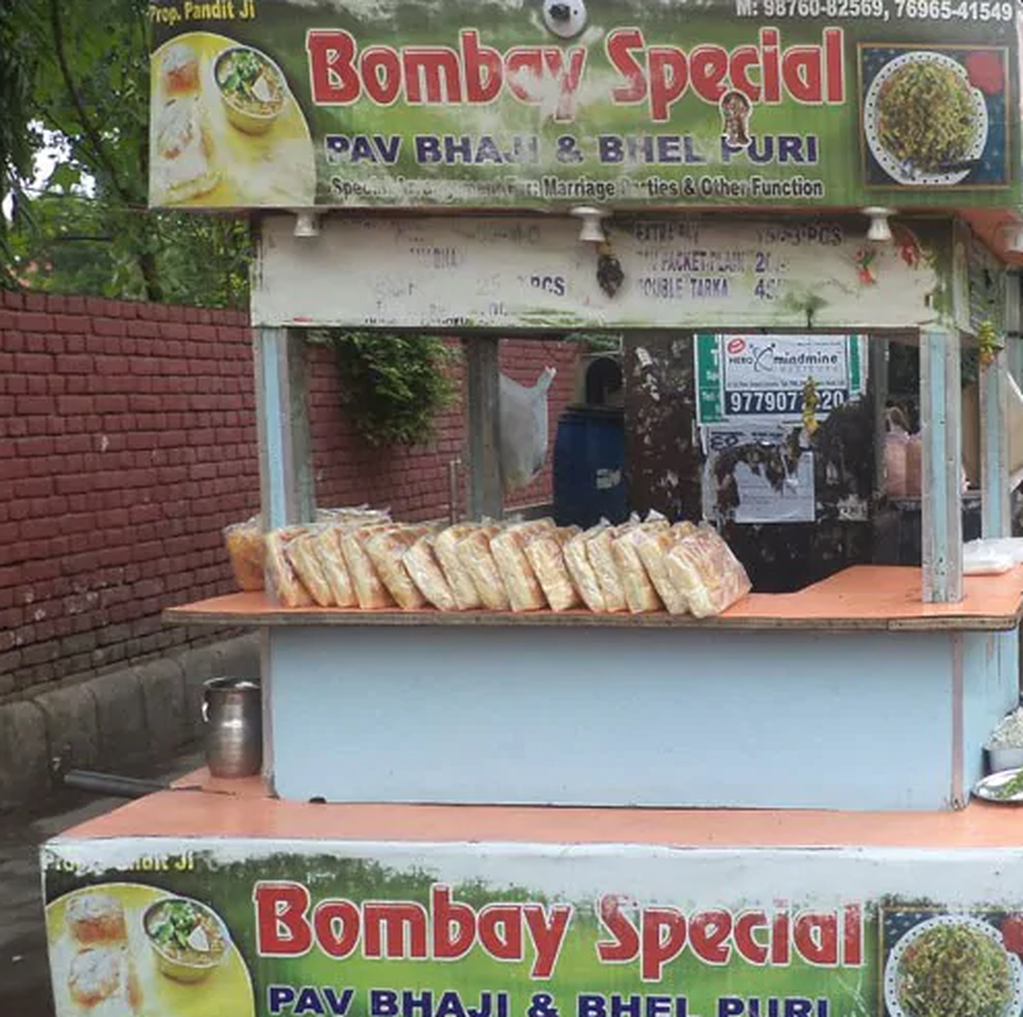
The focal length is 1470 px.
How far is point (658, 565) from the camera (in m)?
3.883
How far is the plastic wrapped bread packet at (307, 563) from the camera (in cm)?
409.8
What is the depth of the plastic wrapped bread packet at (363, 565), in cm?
409.0
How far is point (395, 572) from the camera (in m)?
4.062
